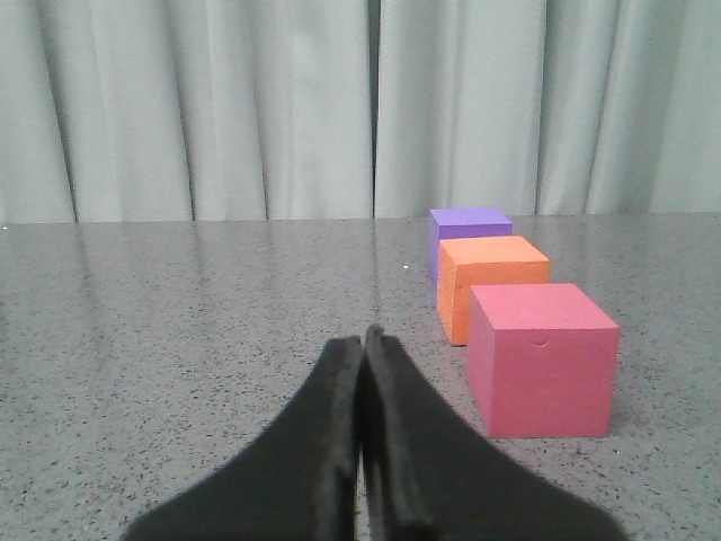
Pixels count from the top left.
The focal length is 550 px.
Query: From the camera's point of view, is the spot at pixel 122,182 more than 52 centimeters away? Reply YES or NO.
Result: YES
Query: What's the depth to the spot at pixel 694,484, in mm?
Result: 246 millimeters
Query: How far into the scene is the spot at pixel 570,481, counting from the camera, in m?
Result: 0.249 meters
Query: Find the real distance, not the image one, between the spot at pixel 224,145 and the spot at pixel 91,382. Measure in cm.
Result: 41.5 centimeters
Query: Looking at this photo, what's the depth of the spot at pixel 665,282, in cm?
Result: 48.7 centimeters
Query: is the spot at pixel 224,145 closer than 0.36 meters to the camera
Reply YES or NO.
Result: NO
